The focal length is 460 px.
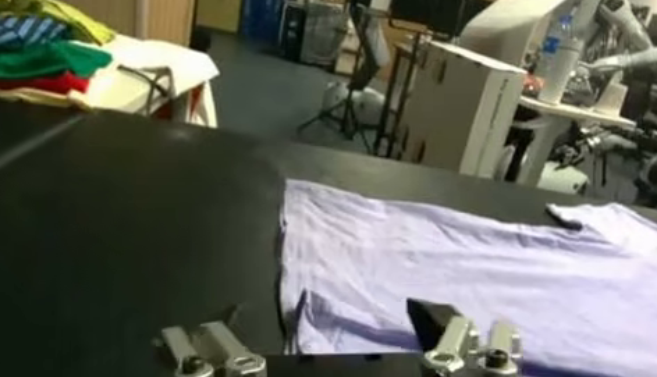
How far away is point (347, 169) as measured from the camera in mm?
568

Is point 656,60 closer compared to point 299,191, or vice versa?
point 299,191

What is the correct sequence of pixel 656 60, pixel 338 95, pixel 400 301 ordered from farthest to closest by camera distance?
pixel 338 95
pixel 656 60
pixel 400 301

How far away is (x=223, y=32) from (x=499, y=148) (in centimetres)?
632.1

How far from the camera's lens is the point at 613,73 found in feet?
8.78

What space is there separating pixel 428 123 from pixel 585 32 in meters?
1.70

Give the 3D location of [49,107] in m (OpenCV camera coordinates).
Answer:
(-0.347, -0.100, 0.556)

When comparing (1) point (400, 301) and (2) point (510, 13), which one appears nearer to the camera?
(1) point (400, 301)

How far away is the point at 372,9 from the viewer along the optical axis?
10.419 feet

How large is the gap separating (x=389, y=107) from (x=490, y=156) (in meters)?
2.18

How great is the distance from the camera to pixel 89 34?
0.68m

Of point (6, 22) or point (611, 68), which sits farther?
point (611, 68)

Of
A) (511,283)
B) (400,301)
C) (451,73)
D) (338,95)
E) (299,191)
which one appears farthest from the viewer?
(338,95)

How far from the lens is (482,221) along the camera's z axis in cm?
47.5

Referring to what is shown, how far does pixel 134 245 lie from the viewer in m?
0.34

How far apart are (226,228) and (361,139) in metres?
3.29

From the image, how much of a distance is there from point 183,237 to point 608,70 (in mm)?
2915

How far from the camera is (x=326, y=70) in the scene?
6.08m

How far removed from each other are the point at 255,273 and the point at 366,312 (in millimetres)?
88

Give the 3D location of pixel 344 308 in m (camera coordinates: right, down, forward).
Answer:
(0.010, 0.079, 0.298)

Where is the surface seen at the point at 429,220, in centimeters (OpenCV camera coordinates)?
(10.1, 3.3, 46.2)

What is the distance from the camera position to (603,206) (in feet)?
2.04

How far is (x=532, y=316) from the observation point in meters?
0.34
